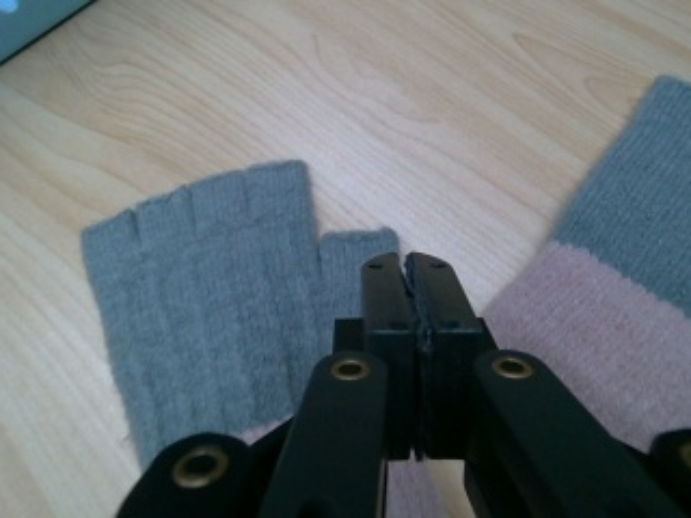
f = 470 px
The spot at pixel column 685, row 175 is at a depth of 175 mm.
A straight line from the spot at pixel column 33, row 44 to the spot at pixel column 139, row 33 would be 53 mm long.
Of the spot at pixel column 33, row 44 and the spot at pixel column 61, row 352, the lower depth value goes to the spot at pixel column 61, row 352.
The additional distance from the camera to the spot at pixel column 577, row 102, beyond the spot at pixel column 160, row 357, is 33 mm.
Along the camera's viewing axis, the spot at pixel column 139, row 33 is 234 mm out.
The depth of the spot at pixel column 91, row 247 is 185 mm.
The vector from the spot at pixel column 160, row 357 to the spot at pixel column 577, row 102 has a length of 191 mm.
